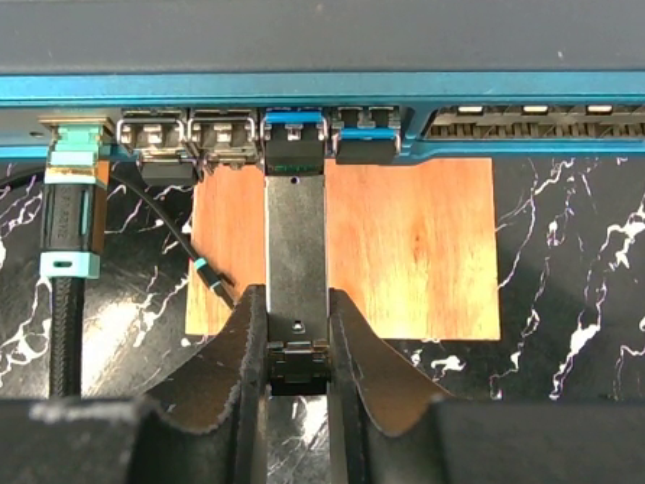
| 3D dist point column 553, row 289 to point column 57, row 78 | 39.8 cm |
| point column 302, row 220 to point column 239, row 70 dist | 3.7 cm |
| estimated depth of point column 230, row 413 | 7.3 cm |
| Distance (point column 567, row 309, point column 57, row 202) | 39.2 cm |
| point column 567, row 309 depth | 42.7 cm |
